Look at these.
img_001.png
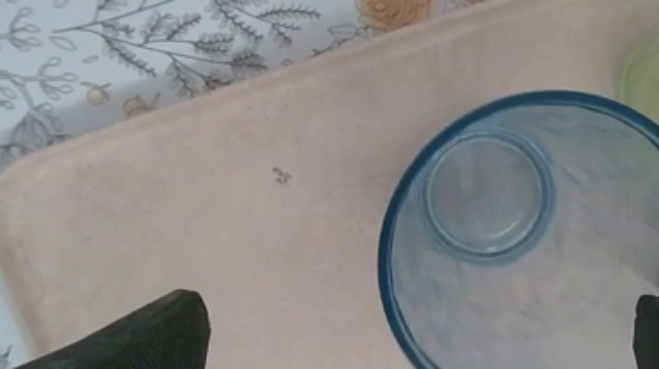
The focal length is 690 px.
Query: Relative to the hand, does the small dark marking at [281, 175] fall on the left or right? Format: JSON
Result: {"value": "left"}
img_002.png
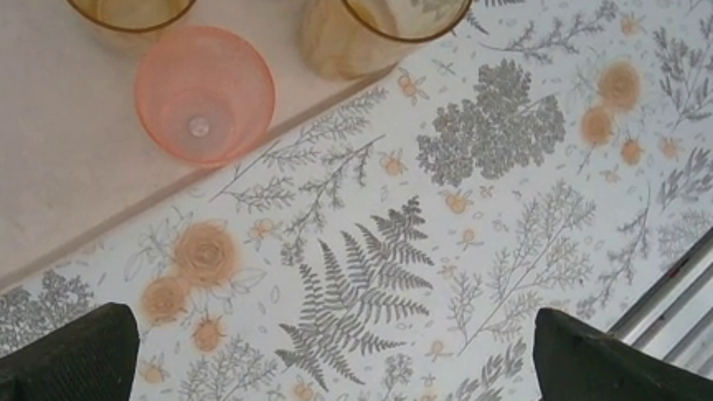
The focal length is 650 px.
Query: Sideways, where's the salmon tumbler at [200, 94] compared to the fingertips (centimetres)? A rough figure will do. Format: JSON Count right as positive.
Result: {"right_cm": -9}
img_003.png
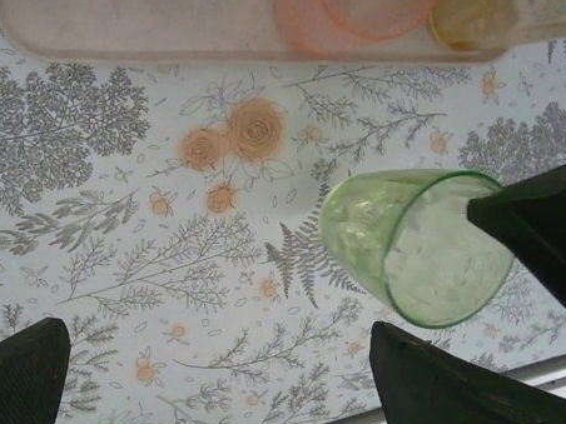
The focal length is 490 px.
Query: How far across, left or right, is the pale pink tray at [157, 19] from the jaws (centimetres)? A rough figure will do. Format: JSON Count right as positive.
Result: {"right_cm": -4}
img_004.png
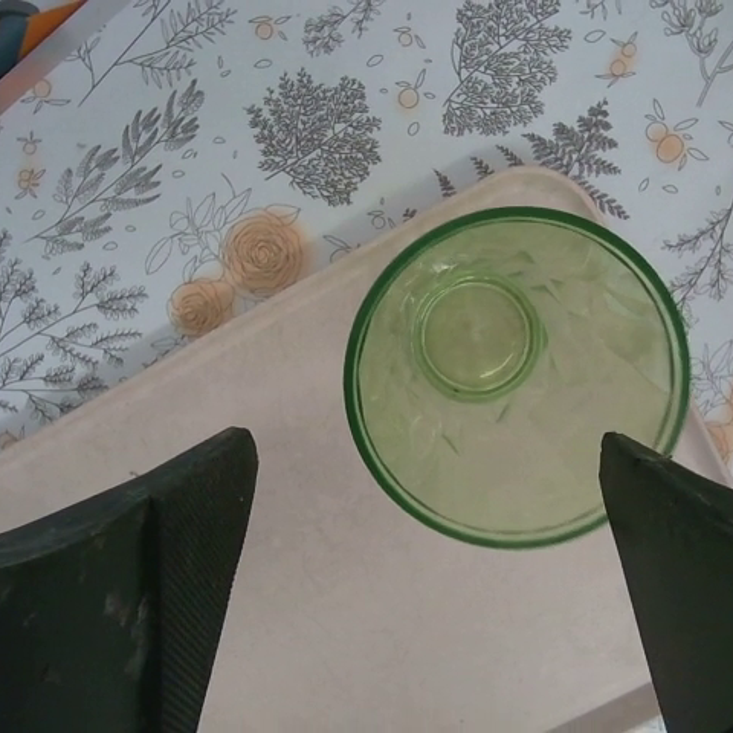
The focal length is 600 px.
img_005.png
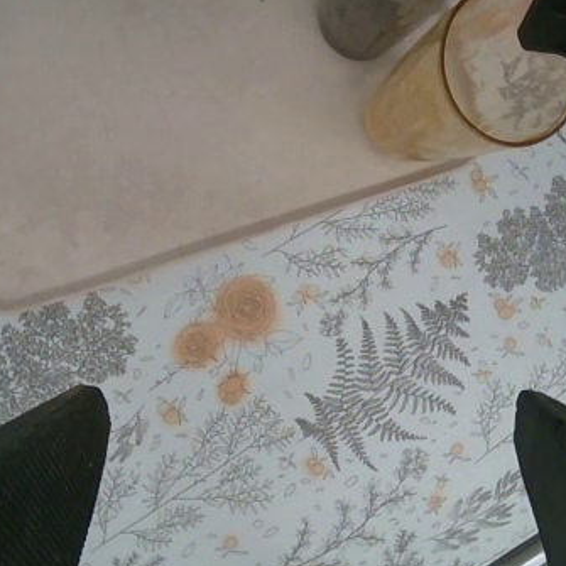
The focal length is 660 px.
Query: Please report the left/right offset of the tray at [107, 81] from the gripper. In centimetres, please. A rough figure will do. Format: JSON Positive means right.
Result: {"right_cm": -14}
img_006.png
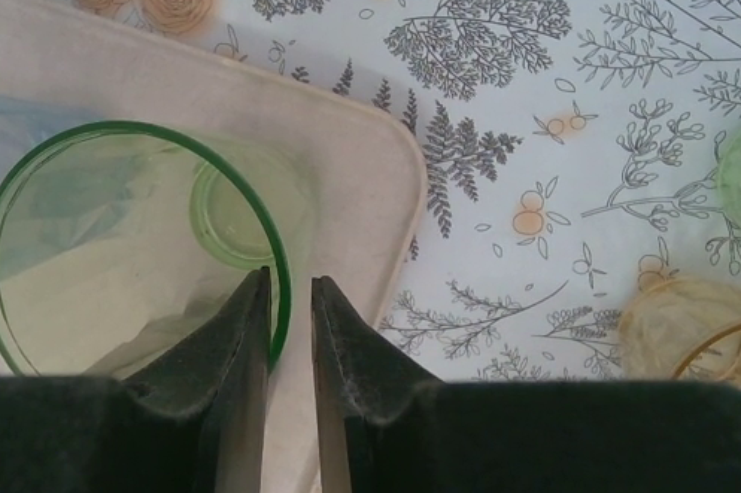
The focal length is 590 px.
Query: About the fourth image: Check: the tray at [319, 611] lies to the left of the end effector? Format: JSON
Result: {"value": true}
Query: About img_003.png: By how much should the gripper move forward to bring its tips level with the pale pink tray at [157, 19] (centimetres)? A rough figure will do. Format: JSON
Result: {"value_cm": 26}
